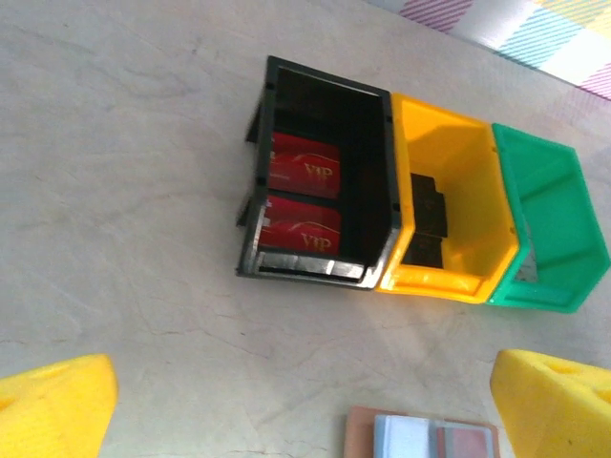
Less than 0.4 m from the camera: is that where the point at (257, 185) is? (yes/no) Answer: Yes.
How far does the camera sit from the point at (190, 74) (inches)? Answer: Looks like 14.9 in.
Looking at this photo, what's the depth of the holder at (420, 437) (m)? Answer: 0.304 m or so.
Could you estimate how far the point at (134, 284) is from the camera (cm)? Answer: Estimated at 28.9 cm.
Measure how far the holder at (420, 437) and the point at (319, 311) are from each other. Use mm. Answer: Somewhere around 130 mm.
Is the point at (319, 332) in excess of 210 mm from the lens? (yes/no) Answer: Yes.
